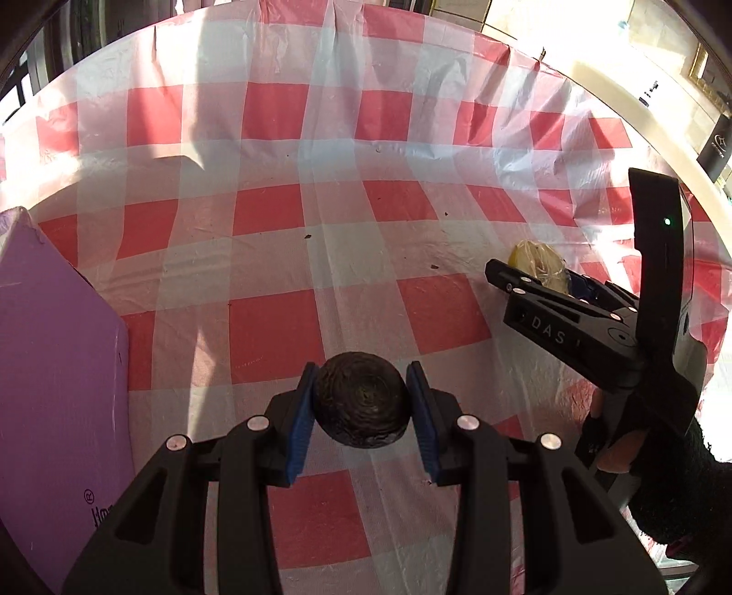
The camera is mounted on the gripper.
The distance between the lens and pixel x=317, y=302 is 175 millimeters.
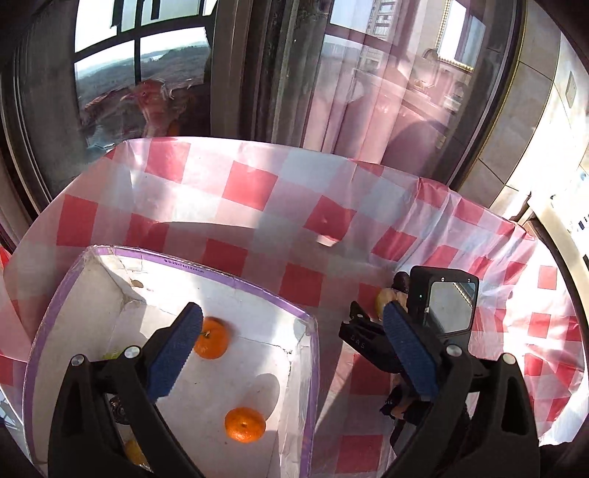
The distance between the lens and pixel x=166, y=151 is 228 millimeters.
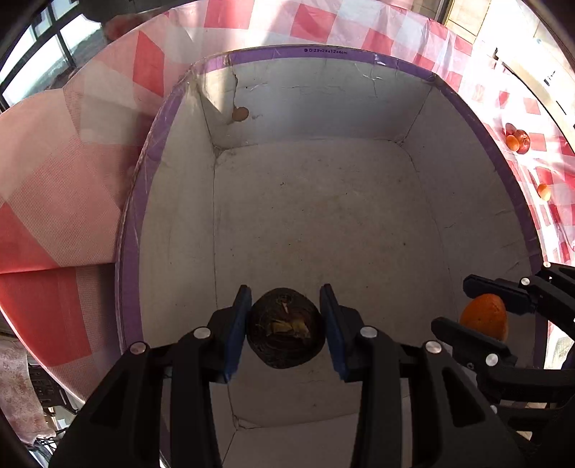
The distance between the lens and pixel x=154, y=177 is 102 millimeters.
